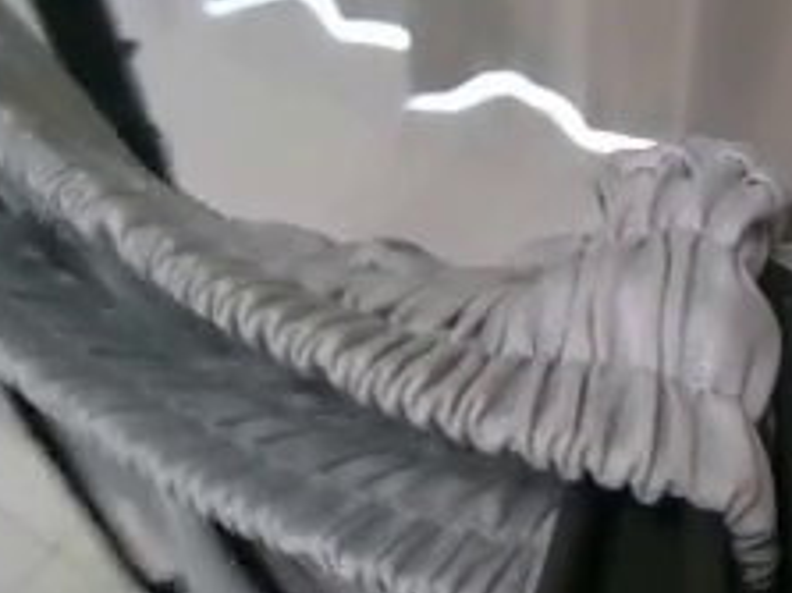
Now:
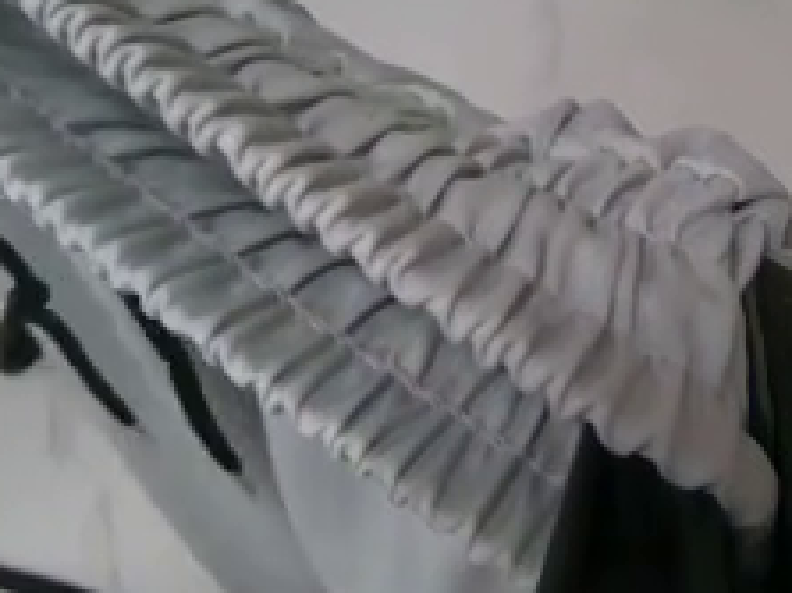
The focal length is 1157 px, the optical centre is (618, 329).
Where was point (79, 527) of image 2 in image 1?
out of view
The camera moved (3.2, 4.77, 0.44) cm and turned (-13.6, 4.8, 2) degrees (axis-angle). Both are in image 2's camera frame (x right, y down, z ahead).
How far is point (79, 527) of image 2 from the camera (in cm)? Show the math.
In image 1: out of view, so can't triangulate
Depth ≈ 105.6 cm
